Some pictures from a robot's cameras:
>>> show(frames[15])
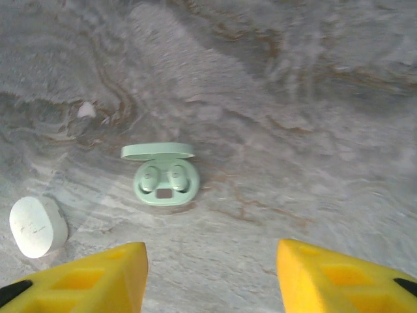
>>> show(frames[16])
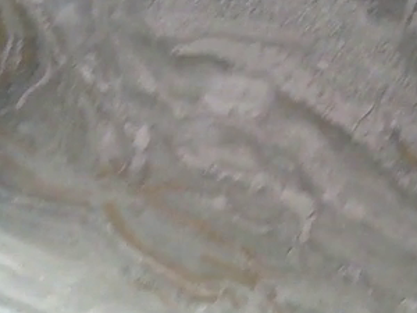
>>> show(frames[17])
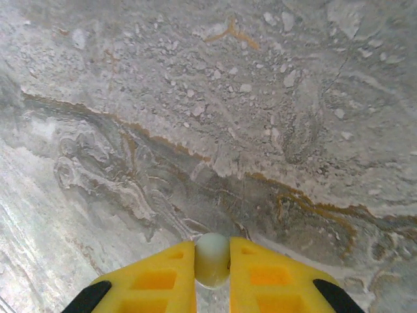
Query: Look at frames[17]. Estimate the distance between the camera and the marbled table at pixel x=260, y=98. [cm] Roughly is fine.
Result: 9
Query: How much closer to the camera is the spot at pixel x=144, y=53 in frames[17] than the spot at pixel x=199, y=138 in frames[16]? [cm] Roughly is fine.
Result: 8
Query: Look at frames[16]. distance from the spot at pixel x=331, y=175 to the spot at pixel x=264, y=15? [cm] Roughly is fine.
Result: 6
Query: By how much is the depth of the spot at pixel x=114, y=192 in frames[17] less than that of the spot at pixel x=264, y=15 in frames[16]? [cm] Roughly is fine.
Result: 4
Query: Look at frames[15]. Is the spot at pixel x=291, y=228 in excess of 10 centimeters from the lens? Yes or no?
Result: yes
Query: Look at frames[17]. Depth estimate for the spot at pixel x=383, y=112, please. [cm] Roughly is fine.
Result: 7
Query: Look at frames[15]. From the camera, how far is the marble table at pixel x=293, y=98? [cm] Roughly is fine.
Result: 23
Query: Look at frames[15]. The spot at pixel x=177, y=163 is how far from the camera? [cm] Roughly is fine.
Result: 22
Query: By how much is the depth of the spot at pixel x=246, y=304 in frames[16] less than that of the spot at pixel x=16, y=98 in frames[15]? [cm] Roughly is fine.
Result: 10
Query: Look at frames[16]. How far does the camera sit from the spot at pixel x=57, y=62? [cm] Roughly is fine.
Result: 21
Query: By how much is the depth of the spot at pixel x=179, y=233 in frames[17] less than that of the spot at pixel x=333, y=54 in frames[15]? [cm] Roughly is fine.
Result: 10
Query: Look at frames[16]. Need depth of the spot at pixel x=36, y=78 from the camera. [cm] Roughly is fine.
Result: 21
